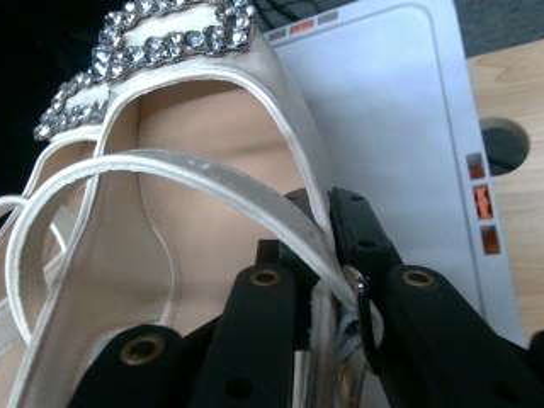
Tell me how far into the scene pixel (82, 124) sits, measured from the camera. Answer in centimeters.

Close to 17.4 centimeters.

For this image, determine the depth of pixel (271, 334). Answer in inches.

That's 2.3 inches.

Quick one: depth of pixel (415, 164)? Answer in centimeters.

It's about 13.8 centimeters away.

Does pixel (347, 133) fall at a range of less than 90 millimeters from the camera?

No

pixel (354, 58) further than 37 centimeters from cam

No

